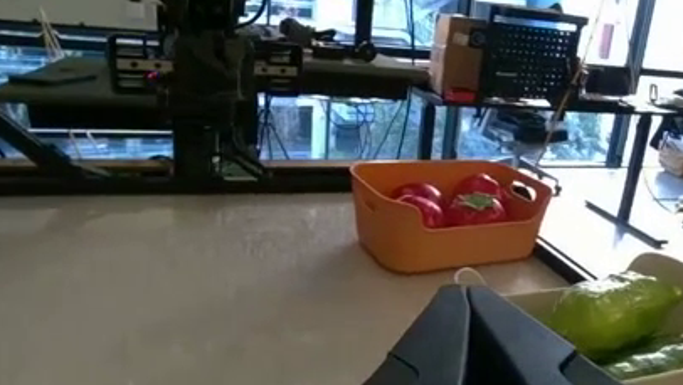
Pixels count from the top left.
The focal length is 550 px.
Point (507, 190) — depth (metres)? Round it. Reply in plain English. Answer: Depth: 0.64 metres.
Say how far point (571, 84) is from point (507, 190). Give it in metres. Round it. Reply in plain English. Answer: Best guess: 2.06 metres.
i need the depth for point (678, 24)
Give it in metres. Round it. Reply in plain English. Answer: Somewhere near 4.07 metres.
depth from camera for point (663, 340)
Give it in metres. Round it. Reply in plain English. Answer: It's 0.34 metres away.
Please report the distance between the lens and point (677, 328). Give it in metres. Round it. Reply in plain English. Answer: Roughly 0.38 metres.
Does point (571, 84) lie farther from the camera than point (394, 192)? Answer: Yes
